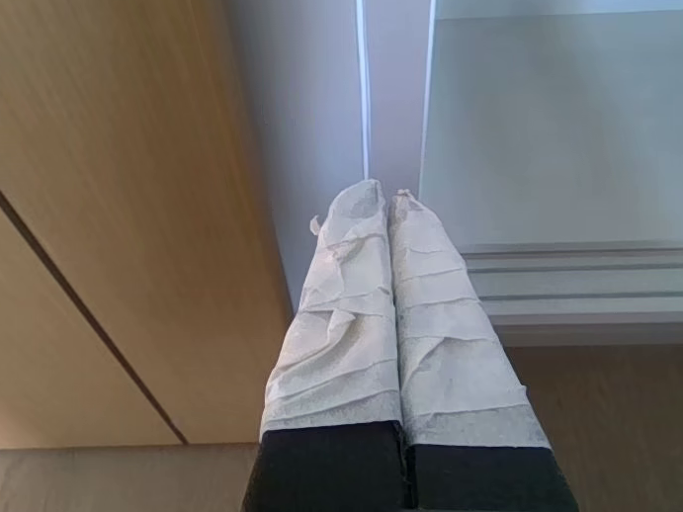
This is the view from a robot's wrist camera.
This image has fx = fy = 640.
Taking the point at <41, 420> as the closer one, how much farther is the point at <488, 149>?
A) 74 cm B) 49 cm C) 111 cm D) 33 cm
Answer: D) 33 cm
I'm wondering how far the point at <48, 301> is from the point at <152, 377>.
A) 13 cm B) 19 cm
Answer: A) 13 cm
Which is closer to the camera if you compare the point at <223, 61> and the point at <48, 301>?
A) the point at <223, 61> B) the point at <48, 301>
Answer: A) the point at <223, 61>
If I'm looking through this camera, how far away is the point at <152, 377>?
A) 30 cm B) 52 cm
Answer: B) 52 cm
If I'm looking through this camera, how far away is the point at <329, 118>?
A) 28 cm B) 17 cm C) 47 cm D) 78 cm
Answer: C) 47 cm
